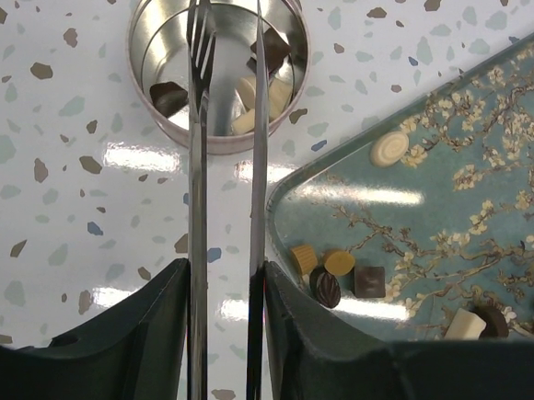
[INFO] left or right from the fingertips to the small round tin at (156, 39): left
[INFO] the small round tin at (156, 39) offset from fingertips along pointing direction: 23.3 cm
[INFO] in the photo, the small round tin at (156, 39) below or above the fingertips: above
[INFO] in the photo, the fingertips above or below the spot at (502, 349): above
